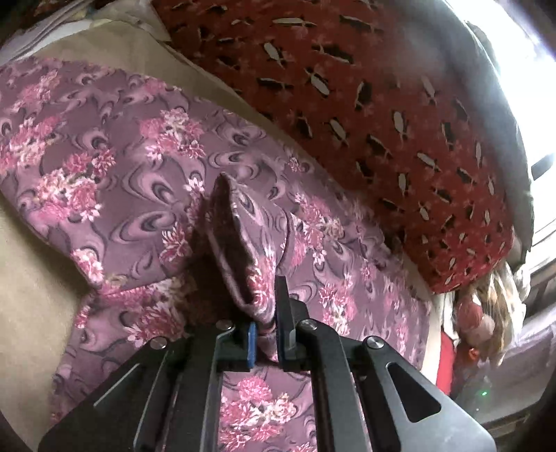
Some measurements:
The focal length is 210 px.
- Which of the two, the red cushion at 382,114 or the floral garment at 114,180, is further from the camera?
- The red cushion.
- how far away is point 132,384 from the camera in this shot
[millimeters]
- Approximately 46 mm.
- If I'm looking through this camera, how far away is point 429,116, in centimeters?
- Approximately 24 cm.
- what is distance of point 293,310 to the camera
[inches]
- Approximately 4 in.
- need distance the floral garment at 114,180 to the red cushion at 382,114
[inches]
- Approximately 15 in.
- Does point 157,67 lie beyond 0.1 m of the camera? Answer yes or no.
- Yes.
